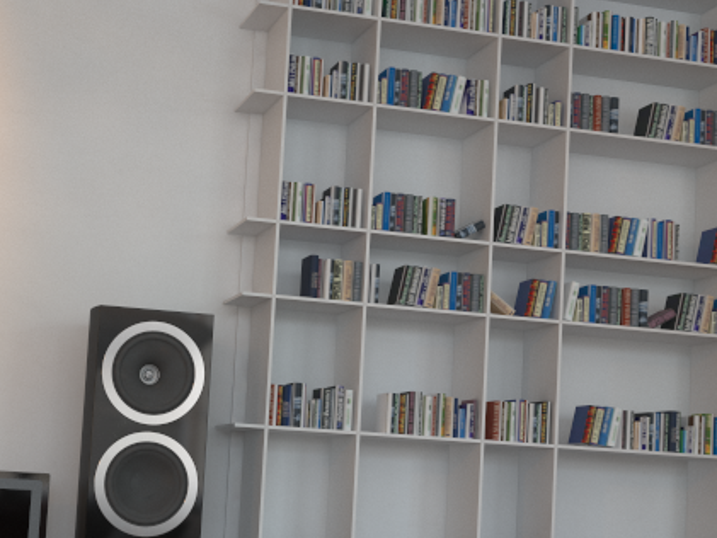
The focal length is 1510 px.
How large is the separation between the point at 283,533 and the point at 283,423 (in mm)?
354

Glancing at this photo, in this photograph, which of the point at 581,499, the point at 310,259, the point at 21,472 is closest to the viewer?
the point at 21,472

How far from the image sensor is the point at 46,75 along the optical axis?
3.88 m

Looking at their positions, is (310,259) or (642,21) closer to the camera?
(310,259)

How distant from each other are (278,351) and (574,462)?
897 millimetres

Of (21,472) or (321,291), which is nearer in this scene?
(21,472)

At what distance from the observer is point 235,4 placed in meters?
4.06

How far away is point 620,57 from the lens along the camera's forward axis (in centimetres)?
416

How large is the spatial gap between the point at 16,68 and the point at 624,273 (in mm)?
1766

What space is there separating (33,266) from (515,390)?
53.2 inches

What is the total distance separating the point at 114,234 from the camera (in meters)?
3.88

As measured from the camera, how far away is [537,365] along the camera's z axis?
408cm

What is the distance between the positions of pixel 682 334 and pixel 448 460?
28.0 inches

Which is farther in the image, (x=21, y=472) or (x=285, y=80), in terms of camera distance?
(x=285, y=80)

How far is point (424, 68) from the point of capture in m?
4.20

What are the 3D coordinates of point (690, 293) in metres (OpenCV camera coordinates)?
(0.95, 0.07, 4.36)

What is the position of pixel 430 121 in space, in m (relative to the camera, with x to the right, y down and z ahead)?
(0.19, -0.39, 4.02)

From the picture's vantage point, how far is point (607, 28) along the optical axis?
13.6ft

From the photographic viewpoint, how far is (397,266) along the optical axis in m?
4.10

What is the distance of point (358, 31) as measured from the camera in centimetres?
403

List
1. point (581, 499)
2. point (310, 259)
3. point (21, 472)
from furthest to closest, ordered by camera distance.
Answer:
point (581, 499) → point (310, 259) → point (21, 472)

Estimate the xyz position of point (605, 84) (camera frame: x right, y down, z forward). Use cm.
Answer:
(70, -52, 436)

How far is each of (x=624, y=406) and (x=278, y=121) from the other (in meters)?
1.28
